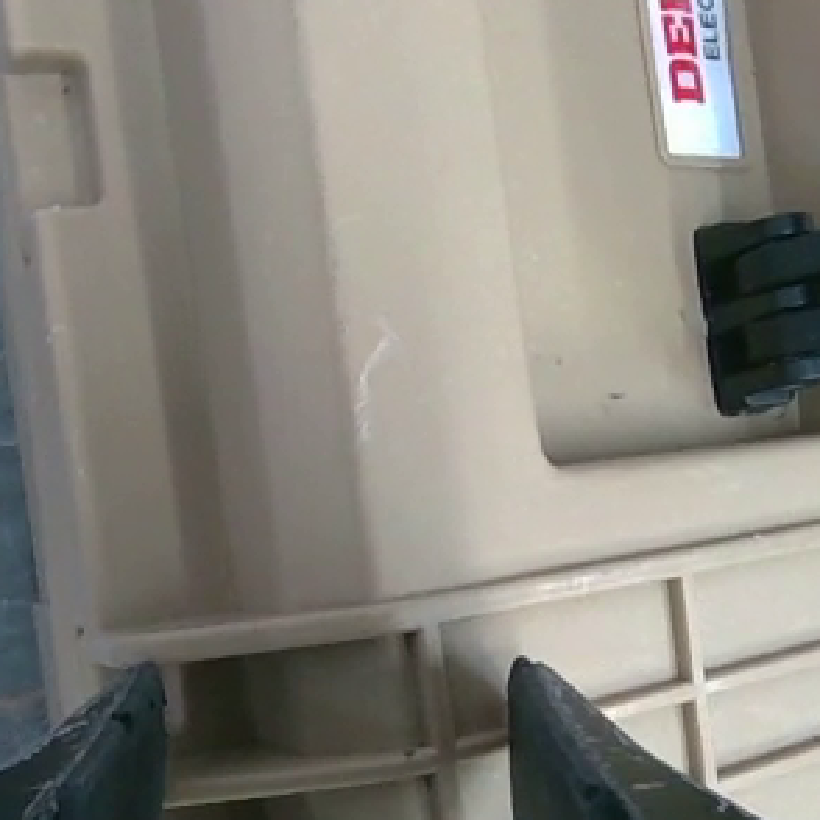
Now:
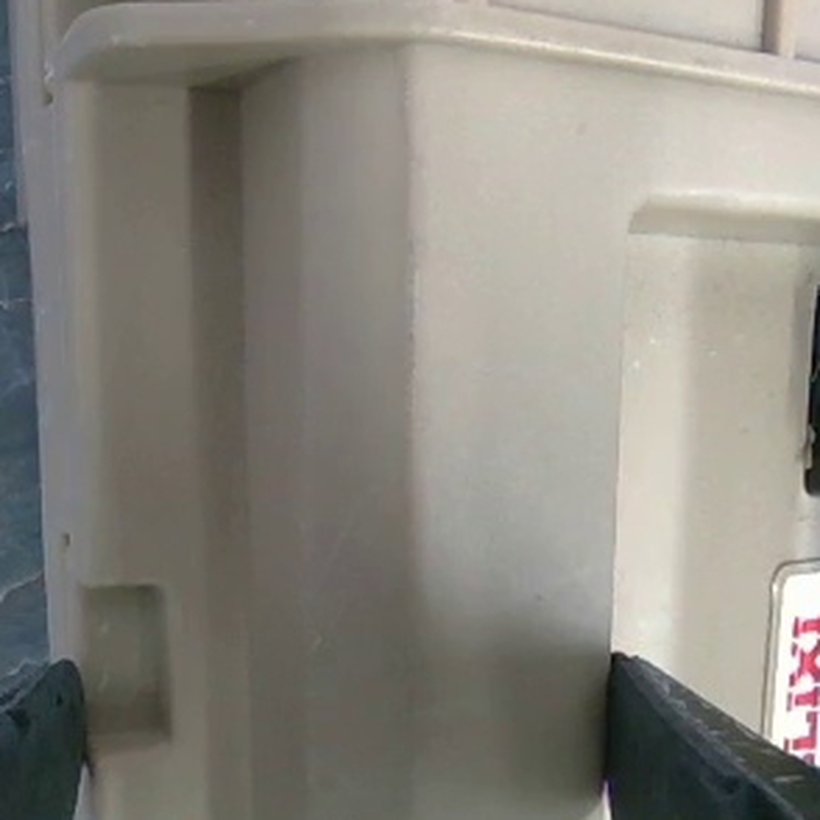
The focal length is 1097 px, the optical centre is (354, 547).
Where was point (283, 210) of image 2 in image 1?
out of view
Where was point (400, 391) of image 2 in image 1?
out of view
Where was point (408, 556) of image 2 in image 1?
out of view
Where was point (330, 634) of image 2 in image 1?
out of view
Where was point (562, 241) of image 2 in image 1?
out of view
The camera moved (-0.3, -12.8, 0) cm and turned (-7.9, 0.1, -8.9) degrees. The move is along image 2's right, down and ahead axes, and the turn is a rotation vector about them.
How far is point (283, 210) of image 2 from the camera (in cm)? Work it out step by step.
Match in image 1: out of view, so can't triangulate
Depth by eye ≈ 12.8 cm
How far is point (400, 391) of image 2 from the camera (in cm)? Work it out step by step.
Match in image 1: out of view, so can't triangulate
Depth by eye ≈ 12.2 cm
